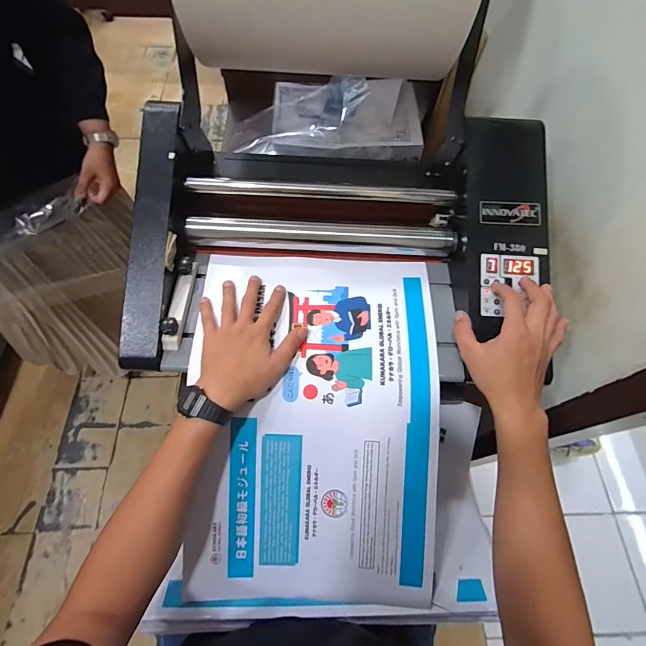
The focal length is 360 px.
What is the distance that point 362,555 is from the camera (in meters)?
0.47

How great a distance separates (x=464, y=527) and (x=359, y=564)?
0.19 meters

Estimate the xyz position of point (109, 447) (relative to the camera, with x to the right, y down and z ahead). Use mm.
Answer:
(-730, 427, 1232)

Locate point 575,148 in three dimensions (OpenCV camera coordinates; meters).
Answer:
(0.375, -0.258, 0.534)

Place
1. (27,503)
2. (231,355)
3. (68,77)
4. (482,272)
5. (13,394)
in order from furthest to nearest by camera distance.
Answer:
(13,394), (27,503), (68,77), (482,272), (231,355)

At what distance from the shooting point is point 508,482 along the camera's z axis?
405mm

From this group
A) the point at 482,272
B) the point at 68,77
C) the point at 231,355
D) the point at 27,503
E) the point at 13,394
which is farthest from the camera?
the point at 13,394

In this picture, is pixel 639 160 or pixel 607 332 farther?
pixel 607 332

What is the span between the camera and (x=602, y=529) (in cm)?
119.7

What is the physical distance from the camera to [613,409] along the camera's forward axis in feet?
1.55

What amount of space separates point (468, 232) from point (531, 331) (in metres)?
0.16

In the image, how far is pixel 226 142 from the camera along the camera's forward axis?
0.87 meters

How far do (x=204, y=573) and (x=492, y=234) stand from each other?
58.3 cm

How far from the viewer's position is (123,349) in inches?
17.81

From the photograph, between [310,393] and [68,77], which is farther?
[68,77]

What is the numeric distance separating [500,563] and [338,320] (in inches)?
13.22

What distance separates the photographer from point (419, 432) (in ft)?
1.51

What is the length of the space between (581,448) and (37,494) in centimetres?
173.3

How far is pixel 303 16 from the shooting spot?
45.6cm

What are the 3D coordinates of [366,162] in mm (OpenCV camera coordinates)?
(81, -297, 666)

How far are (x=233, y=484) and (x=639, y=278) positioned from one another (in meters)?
0.56

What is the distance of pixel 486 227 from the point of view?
0.48 meters

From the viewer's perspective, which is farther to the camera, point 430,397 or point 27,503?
point 27,503
